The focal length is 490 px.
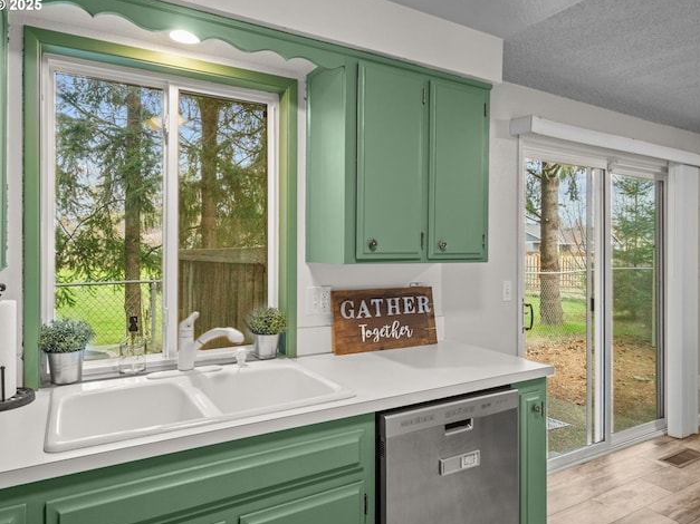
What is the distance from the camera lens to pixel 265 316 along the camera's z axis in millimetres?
2121

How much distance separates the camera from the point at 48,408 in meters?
1.49

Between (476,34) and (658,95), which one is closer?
(476,34)

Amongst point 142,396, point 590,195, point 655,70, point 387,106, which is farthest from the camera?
point 590,195

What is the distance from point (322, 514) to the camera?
5.02 ft

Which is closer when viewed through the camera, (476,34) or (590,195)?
(476,34)

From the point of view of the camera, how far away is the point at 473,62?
7.46 ft

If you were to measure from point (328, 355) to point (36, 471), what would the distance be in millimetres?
1280

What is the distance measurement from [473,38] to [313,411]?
1815 millimetres

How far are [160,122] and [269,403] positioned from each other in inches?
48.0

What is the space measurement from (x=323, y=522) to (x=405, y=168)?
1371 mm

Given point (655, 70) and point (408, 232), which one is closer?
point (408, 232)

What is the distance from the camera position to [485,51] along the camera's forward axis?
2315mm

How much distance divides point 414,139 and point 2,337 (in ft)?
5.39

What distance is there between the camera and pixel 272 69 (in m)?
2.15

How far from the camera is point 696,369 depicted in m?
3.88

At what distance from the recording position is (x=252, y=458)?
1416mm

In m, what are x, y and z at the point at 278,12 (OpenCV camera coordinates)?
(-0.26, -0.90, 1.79)

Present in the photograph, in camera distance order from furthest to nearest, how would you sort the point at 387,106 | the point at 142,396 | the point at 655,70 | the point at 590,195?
the point at 590,195
the point at 655,70
the point at 387,106
the point at 142,396

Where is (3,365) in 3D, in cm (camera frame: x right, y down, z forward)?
(-103, 31, 147)

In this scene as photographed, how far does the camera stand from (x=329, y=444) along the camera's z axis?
5.07ft

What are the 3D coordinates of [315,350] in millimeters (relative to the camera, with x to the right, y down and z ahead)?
(-157, 404, 2247)

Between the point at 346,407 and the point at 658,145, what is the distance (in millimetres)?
3234
